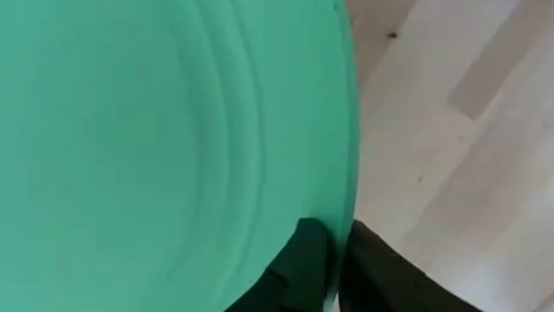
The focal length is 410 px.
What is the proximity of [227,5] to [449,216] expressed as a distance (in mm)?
121

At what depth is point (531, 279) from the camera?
7.32 inches

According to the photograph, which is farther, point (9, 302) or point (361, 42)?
point (9, 302)

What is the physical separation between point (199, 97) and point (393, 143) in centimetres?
7.3

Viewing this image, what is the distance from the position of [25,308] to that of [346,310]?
0.159 meters

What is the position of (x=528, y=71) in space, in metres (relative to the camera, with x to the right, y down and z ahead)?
(0.089, -0.030, 0.146)

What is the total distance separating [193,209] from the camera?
0.496ft

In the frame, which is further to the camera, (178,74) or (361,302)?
(178,74)

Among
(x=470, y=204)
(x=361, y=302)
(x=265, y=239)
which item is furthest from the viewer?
(x=470, y=204)

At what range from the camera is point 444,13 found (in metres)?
0.136

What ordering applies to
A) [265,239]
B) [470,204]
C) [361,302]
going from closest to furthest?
[361,302] < [265,239] < [470,204]

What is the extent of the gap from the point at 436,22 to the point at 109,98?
11.4 cm

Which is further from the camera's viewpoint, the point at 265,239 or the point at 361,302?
the point at 265,239

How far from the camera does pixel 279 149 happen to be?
126 millimetres

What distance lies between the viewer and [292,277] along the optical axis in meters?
0.072

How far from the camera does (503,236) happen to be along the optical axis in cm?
17.5

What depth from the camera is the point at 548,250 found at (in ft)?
0.588

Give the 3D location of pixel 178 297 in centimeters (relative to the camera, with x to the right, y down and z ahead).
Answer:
(-3.9, 5.6, 16.0)

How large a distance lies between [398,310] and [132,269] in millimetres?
132

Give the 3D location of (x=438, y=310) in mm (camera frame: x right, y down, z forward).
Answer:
(24, 23, 60)

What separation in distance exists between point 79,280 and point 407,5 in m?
0.167

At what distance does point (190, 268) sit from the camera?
15.7 centimetres

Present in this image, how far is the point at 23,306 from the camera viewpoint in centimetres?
17.8
